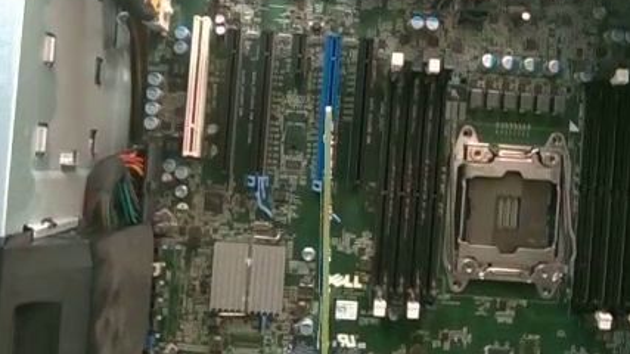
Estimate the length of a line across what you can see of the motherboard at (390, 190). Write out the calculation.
Real size: about 26.9 cm
Opposite edges: (150, 183), (583, 197)
Size in pixels = sqrt((583 - 150)^2 + (197 - 183)^2) = 433 px
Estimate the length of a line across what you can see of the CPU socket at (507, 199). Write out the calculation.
Real size: about 8.4 cm
Opposite edges: (505, 280), (510, 145)
Size in pixels = sqrt((510 - 505)^2 + (280 - 145)^2) = 135 px
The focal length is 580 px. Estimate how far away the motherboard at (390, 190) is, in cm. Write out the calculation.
Distance from the camera = focal length * real size / size in pixels = 580 * 26.9 / 433 = 36.0 cm
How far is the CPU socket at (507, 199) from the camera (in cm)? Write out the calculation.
Distance from the camera = focal length * real size / size in pixels = 580 * 8.4 / 135 = 36.1 cm
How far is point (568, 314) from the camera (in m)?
0.360
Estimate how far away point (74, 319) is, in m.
0.242
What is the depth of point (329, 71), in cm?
35.8
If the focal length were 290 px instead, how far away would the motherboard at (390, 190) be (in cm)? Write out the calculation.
Distance from the camera = focal length * real size / size in pixels = 290 * 26.9 / 433 = 18.0 cm
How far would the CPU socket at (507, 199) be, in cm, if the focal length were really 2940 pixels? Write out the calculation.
Distance from the camera = focal length * real size / size in pixels = 2940 * 8.4 / 135 = 182.9 cm
